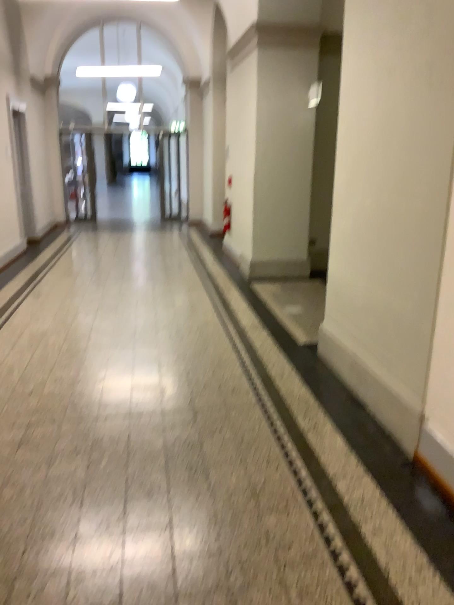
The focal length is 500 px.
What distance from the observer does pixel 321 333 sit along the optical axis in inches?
161

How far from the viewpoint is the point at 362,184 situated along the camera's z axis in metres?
3.25

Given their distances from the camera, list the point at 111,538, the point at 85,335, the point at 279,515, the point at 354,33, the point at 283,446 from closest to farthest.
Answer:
the point at 111,538, the point at 279,515, the point at 283,446, the point at 354,33, the point at 85,335

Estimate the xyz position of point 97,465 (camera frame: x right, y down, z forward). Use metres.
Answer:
(-0.67, 0.89, 2.64)

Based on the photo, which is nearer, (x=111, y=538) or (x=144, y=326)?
(x=111, y=538)

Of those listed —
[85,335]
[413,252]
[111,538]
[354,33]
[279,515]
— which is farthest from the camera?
[85,335]

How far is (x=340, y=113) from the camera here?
3512mm

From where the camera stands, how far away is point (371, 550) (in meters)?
2.07

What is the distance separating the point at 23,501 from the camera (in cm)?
237

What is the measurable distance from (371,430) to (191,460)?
43.1 inches

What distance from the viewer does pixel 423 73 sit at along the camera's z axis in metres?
2.52

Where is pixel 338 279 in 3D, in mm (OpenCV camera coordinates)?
(828, -125, 3729)

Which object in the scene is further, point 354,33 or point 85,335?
point 85,335

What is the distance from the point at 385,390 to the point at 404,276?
27.3 inches

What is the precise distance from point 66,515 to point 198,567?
2.23 ft

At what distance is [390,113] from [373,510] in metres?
2.10

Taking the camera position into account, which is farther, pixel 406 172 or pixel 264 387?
pixel 264 387

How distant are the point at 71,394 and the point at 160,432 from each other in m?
0.82

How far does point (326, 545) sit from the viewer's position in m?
2.09

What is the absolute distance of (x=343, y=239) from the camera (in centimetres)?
361

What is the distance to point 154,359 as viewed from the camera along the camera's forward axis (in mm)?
4020

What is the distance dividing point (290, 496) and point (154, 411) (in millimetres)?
1132

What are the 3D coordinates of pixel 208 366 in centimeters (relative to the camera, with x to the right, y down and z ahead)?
(-14, 54, 389)
